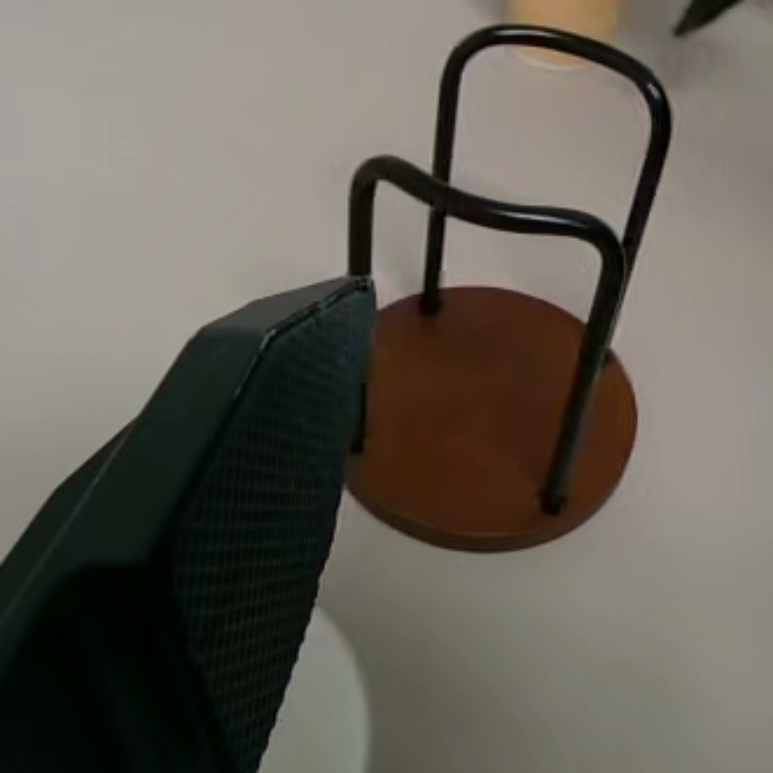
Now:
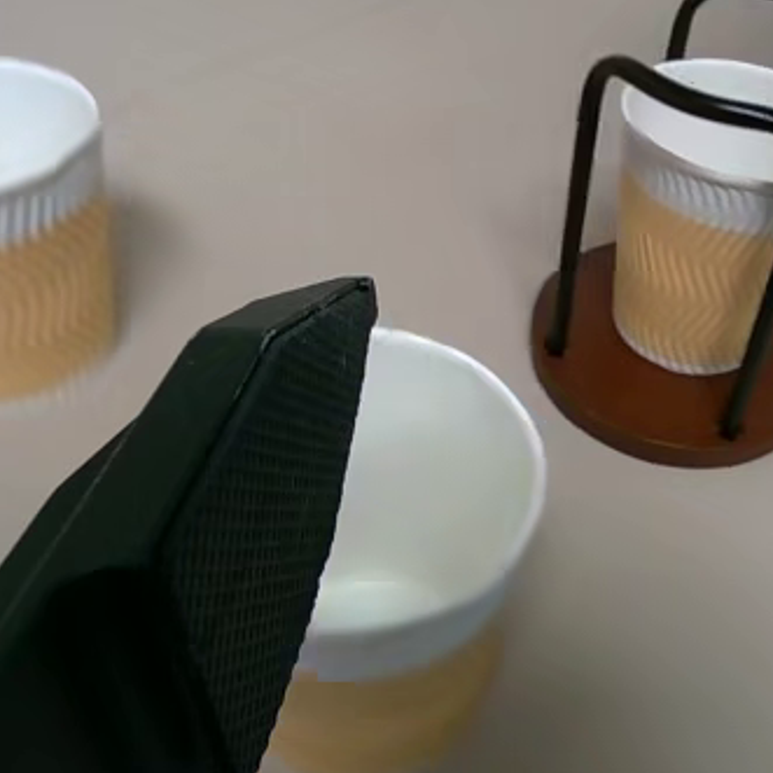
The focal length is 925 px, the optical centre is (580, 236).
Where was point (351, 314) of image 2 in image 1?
on the gripper
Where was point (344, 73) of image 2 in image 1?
[52, 122]
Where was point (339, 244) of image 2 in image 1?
[78, 350]
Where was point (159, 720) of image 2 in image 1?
on the gripper
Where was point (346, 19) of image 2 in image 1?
[45, 50]
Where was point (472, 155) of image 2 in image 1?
[224, 210]
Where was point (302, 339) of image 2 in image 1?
on the gripper
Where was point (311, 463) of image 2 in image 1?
on the gripper
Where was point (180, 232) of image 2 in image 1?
out of view
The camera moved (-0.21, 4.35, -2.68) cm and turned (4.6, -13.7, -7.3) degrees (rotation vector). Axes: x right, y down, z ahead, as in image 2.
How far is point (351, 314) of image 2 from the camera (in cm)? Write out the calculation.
Same point in image 1: it moves with the camera, so can't triangulate
Depth by eye ≈ 9.8 cm
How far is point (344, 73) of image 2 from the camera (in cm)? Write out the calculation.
Same point in image 1: (52, 122)
Lens distortion: small
With the camera's turn undone = (52, 122) rotated by (-4.6, 13.7, 7.3) degrees = (329, 158)
Disparity in y = 158 - 73 = 85 px
Pixels from centre = 158 - 236 = -78 px
Depth = (focal length × move down - pixels from centre × move ahead) / disparity = (925 × 4.35 - (-78) × (-2.68)) / 85 = (4023.75 - 209.04) / 85 = 3814.71 / 85 = 44.9 cm
